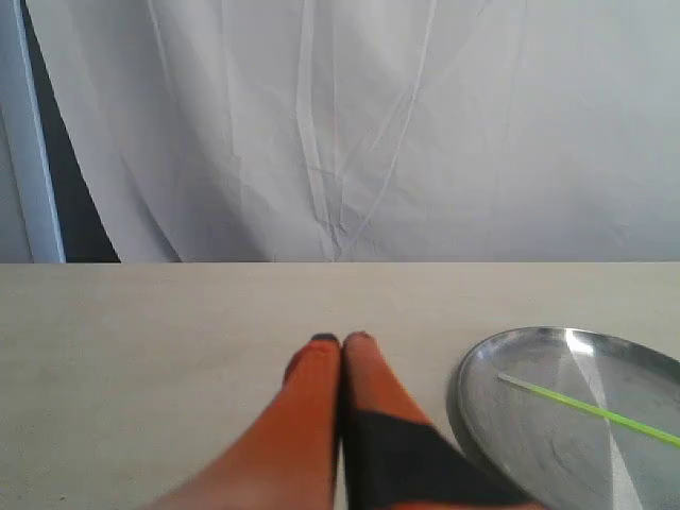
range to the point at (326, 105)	73.8 cm.
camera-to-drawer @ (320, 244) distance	Not in view.
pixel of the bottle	Not visible.
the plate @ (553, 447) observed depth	42.0 cm.
